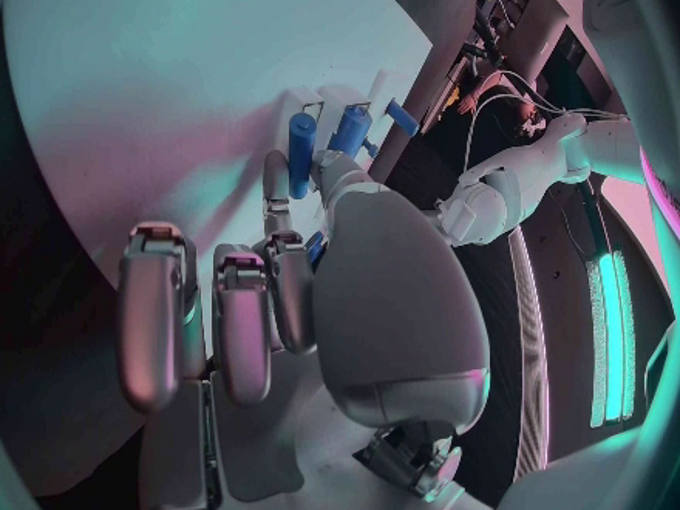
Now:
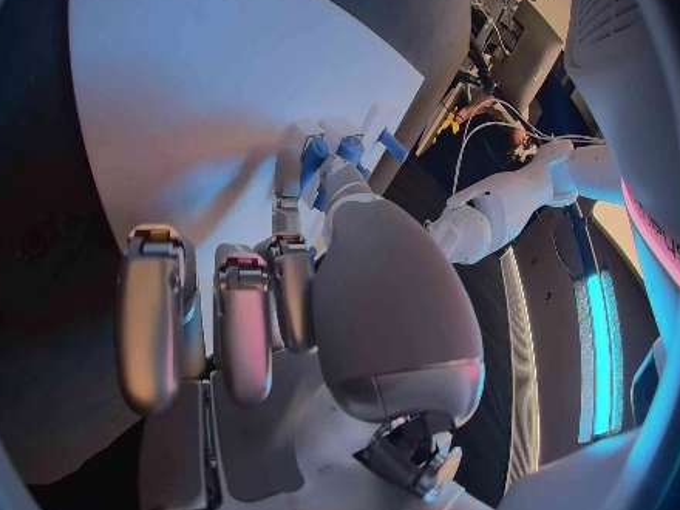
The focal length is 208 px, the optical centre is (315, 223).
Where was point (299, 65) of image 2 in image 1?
[292, 18]
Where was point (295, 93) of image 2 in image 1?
[290, 53]
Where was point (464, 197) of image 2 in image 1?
[477, 173]
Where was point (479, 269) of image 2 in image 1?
[489, 249]
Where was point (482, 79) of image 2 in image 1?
[489, 52]
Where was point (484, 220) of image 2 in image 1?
[499, 197]
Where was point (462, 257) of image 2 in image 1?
[477, 237]
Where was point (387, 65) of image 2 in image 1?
[394, 27]
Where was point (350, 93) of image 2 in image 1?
[354, 56]
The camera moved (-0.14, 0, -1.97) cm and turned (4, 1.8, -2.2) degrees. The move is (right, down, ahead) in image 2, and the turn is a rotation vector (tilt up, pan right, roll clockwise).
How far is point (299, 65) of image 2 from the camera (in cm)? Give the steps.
In image 1: (292, 18)
Lens distortion: too large to triangulate
Estimated depth ≈ 10.0 cm
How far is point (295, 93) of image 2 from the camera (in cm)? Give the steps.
In image 1: (290, 53)
Lens distortion: too large to triangulate
Estimated depth ≈ 11.2 cm
